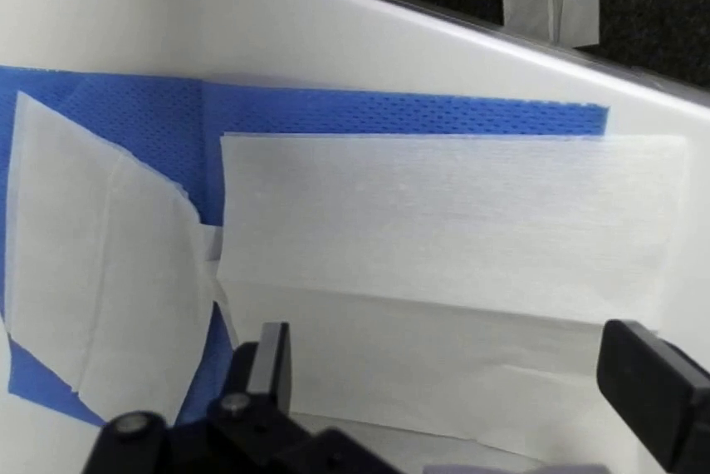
Moving the blue cloth @ 159,115 away from the photo's centre by pulling: which side is the puller on, right or left?

Left.

Would turning the camera right reduce the error in centring the blue cloth @ 159,115?

No.

